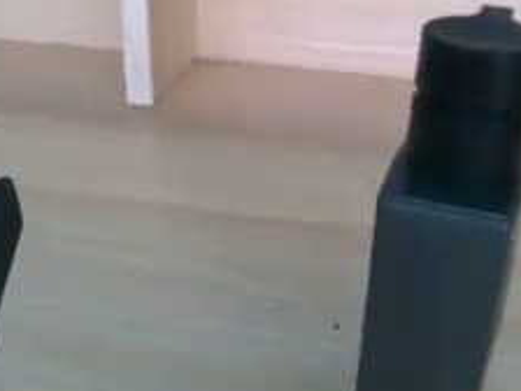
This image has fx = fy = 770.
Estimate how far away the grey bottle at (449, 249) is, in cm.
18.4
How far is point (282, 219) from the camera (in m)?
0.379
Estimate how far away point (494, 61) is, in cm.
17.4
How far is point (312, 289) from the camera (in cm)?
32.9
